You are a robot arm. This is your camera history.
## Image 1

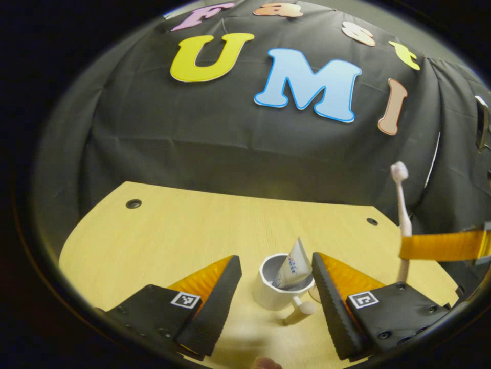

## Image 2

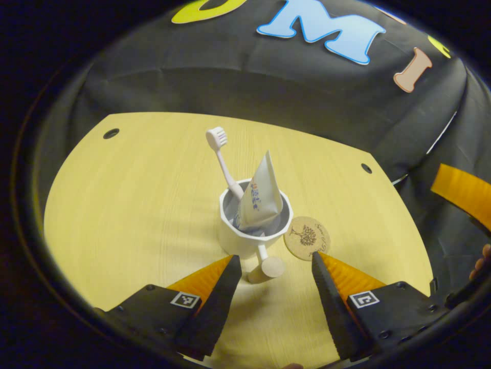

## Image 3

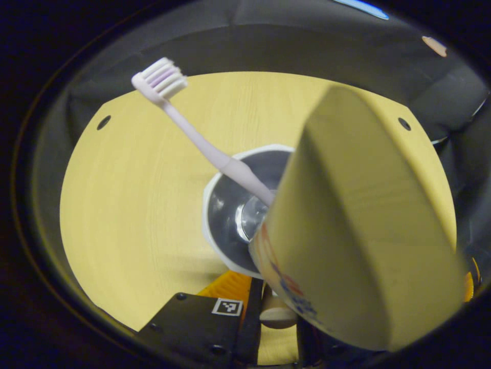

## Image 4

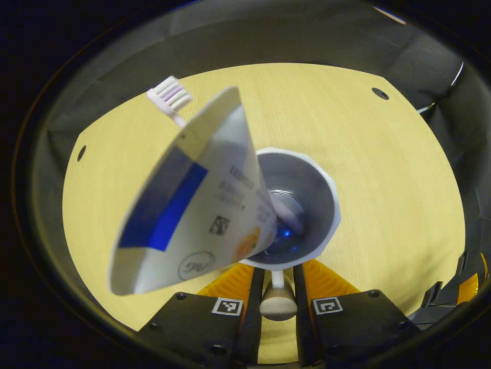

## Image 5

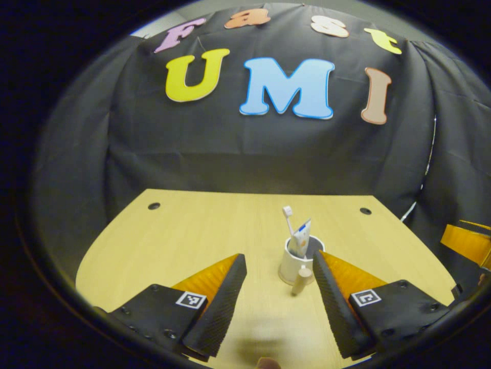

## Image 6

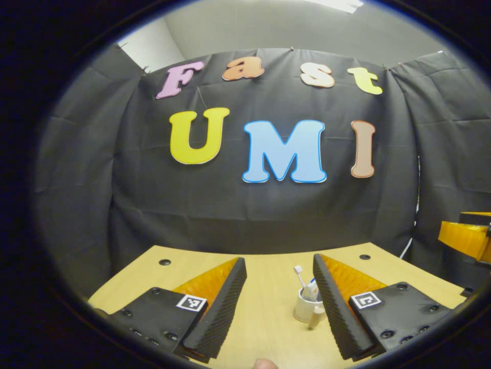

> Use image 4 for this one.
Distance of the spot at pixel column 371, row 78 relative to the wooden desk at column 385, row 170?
The direct distance between the wooden desk at column 385, row 170 and the spot at pixel column 371, row 78 works out to 349 millimetres.
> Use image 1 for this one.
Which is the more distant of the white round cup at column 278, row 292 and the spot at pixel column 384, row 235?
For the white round cup at column 278, row 292 versus the spot at pixel column 384, row 235, the deeper object is the spot at pixel column 384, row 235.
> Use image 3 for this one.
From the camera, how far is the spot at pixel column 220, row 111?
The depth of the spot at pixel column 220, row 111 is 302 millimetres.
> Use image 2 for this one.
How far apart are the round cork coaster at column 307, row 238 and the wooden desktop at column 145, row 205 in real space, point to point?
The round cork coaster at column 307, row 238 and the wooden desktop at column 145, row 205 sit about 321 millimetres from each other.
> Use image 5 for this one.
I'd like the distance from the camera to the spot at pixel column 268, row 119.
The spot at pixel column 268, row 119 appears at a camera distance of 581 millimetres.
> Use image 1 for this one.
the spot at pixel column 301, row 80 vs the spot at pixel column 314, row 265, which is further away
Out of the spot at pixel column 301, row 80 and the spot at pixel column 314, row 265, the one further from the camera is the spot at pixel column 301, row 80.
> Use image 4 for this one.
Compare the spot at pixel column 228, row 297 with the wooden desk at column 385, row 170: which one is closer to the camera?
Checking the spot at pixel column 228, row 297 against the wooden desk at column 385, row 170, the one with less depth is the spot at pixel column 228, row 297.
